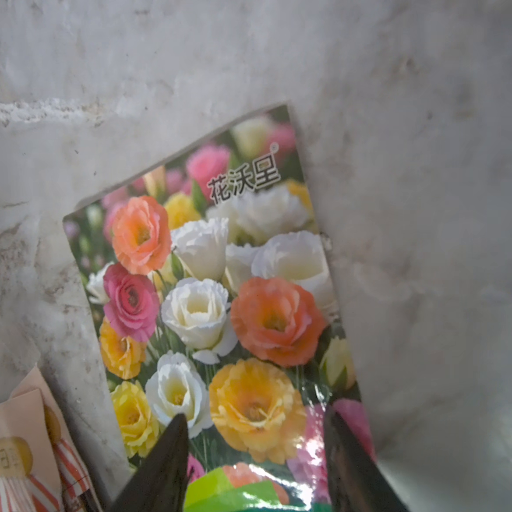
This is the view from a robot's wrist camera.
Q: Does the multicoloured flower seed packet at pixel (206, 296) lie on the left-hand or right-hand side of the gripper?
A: Confirmed: left.
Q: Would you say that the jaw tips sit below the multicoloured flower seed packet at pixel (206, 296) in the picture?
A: Yes.
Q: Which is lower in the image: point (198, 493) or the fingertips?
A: In the image, point (198, 493) appears lower than the fingertips.
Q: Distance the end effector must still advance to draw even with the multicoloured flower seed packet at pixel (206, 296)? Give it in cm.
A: 3.2 cm along the approach axis.
